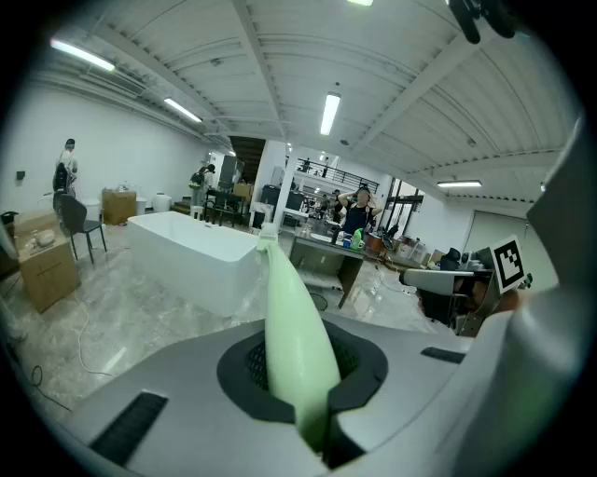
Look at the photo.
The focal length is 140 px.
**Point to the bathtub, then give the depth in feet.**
(186, 257), 3.1 feet

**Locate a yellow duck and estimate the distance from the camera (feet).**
Not in frame

